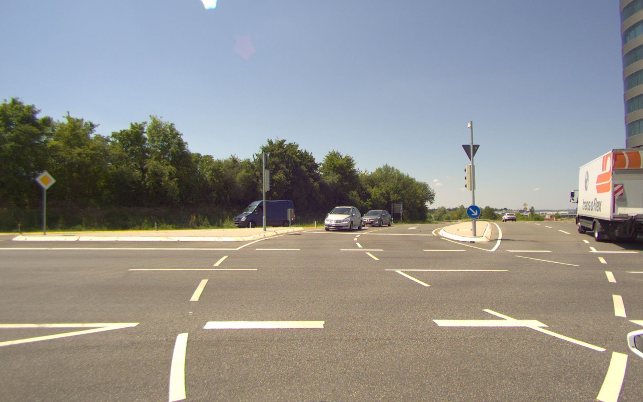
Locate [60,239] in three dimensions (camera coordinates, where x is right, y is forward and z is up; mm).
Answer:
(-10204, 12759, -1324)

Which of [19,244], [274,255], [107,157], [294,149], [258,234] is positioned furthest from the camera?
[294,149]

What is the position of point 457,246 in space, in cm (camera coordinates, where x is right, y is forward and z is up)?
(482, 1190, -150)

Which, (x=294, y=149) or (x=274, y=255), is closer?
(x=274, y=255)

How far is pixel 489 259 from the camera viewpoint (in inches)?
362

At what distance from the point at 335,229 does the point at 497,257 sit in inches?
423

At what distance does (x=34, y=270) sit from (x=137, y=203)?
26.3 m

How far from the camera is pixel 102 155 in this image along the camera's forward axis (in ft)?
92.5

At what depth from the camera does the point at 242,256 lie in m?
9.18

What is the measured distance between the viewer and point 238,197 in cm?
3914

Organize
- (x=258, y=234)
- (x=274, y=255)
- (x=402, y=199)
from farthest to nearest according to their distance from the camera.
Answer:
(x=402, y=199), (x=258, y=234), (x=274, y=255)

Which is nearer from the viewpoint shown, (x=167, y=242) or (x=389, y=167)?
(x=167, y=242)

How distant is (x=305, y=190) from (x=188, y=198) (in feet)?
55.4

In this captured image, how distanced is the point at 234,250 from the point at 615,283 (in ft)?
31.3

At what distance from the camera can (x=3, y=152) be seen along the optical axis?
2539 centimetres

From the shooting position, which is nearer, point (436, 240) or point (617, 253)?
point (617, 253)

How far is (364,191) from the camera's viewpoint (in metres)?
57.8

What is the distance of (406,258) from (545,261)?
3.72 meters

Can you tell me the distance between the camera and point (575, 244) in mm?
12977

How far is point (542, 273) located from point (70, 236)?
648 inches

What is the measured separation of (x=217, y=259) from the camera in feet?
28.6

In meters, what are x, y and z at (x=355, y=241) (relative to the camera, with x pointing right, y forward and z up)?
(1.27, 13.29, -1.47)

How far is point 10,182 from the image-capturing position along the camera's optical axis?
25.3 m
